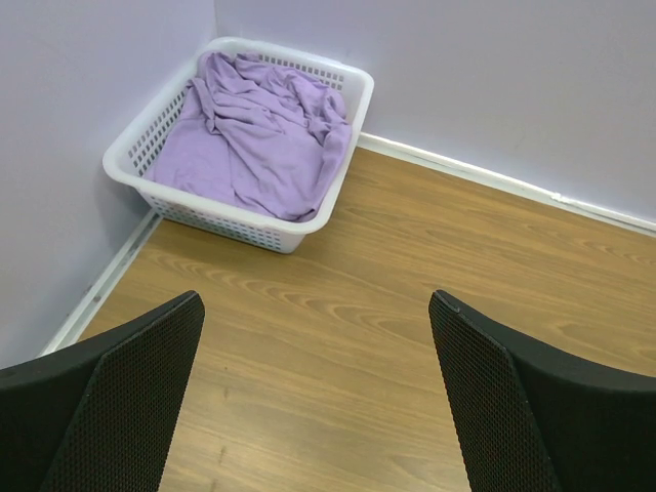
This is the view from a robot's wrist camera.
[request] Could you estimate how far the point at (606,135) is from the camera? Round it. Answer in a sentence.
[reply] The point at (606,135) lies at roughly 24 in from the camera.
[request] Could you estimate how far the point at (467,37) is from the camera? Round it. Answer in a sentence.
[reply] The point at (467,37) lies at roughly 22 in from the camera.
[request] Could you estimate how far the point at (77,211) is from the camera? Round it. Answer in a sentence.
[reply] The point at (77,211) lies at roughly 17 in from the camera.
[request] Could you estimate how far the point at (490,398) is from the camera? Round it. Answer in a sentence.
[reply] The point at (490,398) lies at roughly 4 in from the camera.
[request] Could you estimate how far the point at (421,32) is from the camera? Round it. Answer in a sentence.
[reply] The point at (421,32) lies at roughly 22 in from the camera.
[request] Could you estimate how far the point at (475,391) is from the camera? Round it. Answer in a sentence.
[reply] The point at (475,391) lies at roughly 4 in from the camera.
